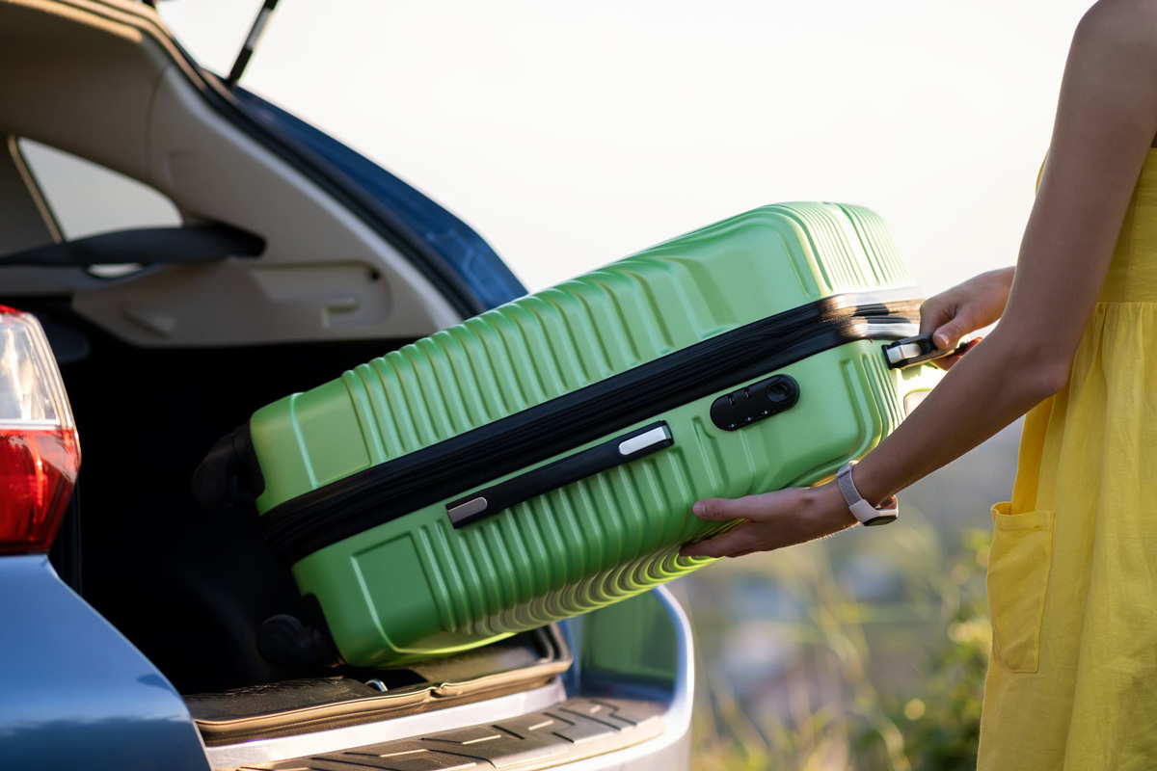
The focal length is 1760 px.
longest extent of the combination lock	0.08 m
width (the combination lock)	0.03 m
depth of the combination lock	1.56 m
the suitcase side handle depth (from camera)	1.58 m
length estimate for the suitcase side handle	0.21 m
